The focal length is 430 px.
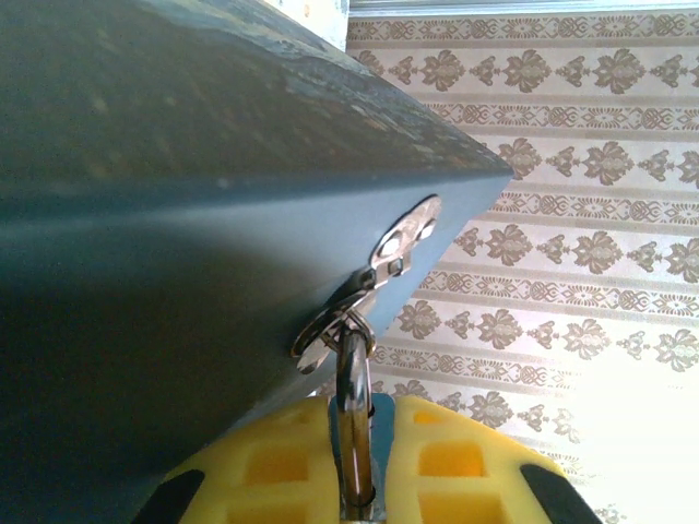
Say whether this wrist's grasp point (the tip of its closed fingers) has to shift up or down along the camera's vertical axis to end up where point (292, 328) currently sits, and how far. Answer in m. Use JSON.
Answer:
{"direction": "up", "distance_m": 0.022}

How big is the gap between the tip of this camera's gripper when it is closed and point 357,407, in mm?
28

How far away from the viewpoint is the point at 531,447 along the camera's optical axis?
27.76 inches

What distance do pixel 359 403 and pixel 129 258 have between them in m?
0.043

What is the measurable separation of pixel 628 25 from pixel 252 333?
818mm

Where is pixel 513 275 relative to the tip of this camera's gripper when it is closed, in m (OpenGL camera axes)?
(0.262, 0.013, -0.604)

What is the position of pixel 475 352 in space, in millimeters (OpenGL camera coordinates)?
(206, -151, -716)

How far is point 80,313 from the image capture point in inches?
1.52

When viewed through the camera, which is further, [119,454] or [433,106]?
[433,106]

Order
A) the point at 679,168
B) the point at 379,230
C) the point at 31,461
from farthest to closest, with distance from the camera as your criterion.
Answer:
the point at 679,168 → the point at 379,230 → the point at 31,461

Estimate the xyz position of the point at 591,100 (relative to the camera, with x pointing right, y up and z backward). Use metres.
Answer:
(0.374, 0.254, -0.661)

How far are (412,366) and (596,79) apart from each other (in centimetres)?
54.9

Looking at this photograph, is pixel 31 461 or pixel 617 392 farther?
pixel 617 392

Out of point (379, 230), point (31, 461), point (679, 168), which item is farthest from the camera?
point (679, 168)

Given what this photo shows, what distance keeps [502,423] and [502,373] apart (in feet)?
0.276

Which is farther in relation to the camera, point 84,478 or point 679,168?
point 679,168

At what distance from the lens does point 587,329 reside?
0.679 m

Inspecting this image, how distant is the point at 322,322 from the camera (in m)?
0.082

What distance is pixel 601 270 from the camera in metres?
0.670

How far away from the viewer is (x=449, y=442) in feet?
0.232

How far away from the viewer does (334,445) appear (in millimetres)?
70

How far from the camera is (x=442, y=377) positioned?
0.728 meters

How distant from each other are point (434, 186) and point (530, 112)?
2.267 feet

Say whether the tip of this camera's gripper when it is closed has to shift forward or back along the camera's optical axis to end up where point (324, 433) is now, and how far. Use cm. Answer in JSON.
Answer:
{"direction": "back", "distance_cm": 1.9}

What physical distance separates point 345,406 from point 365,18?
792 millimetres

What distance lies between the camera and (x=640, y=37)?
64.4cm

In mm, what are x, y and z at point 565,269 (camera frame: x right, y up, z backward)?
(341, -10, -681)
